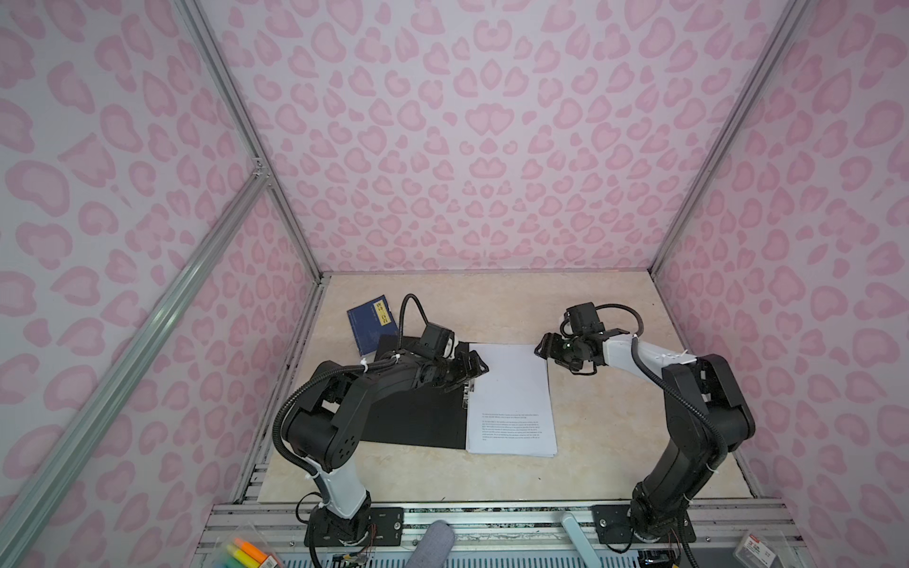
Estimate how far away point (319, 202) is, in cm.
105.8
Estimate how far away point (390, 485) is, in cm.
80.9
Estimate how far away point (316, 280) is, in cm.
125.7
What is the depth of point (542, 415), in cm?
90.0
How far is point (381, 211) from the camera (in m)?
1.082
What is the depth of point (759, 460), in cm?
83.6
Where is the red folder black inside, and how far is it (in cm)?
(441, 420), 89.2 cm
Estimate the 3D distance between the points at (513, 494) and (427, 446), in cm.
22.7
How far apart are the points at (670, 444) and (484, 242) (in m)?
0.794
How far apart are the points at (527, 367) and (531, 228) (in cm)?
44.0
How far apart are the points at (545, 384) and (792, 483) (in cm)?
54.6
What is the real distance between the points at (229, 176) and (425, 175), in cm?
47.7
